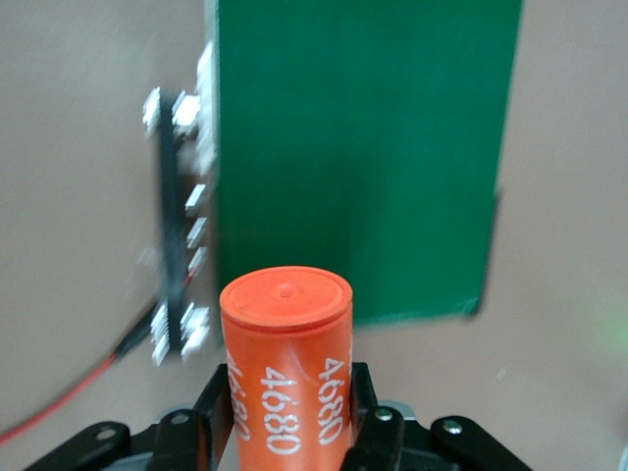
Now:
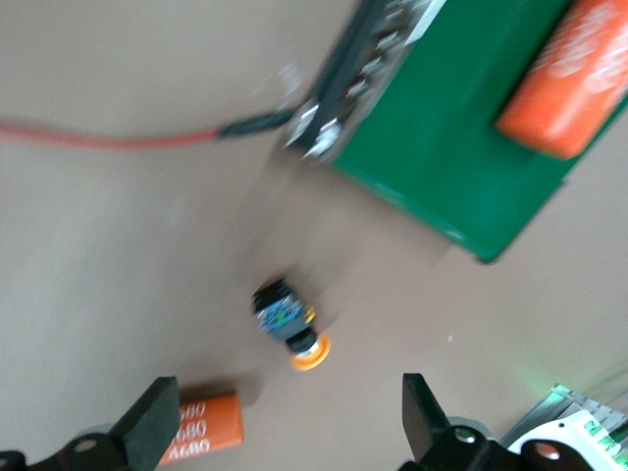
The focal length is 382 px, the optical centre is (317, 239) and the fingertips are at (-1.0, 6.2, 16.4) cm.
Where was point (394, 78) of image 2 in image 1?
[219, 227]
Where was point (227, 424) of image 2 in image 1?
out of view
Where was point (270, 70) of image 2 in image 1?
[128, 265]
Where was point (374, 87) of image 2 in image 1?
[207, 246]
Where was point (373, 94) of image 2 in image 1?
[210, 253]
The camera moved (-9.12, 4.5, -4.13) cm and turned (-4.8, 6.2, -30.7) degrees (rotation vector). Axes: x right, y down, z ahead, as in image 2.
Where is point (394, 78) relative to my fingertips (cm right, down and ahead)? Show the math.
In image 1: (219, 227)
Lens distortion: small
Corrected for the turn = (219, 227) rotated by (4.8, -6.2, 30.7) degrees = (204, 134)
Shift in x = 204 − 394 = -190 px
Pixels from centre = 204 − 317 = -113 px
Depth = (focal length × move right − pixels from centre × move ahead) / shift = (382 × (-9.12) − (-113) × (-4.13)) / (-190) = (-3483.84 − 466.69) / (-190) = -3950.53 / (-190) = 20.8 cm
Right of the camera ≈ 4.3 cm
Down from the camera ≈ -8.9 cm
From the fingertips = (right, down, depth) − fingertips = (4.3, -8.9, 20.8) − (-1.0, 6.2, 16.4) = (5.3, -15.1, 4.4) cm
Between the fingers? no
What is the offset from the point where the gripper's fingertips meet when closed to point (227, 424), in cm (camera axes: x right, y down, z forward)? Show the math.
In image 1: out of view, so can't triangulate
Estimated depth ≈ 34.4 cm
Right of the camera ≈ -8.2 cm
Down from the camera ≈ 16.8 cm
From the fingertips = (right, down, depth) − fingertips = (-8.2, 16.8, 34.4) − (-1.0, 6.2, 16.4) = (-7.2, 10.6, 18.0) cm
Between the fingers? no
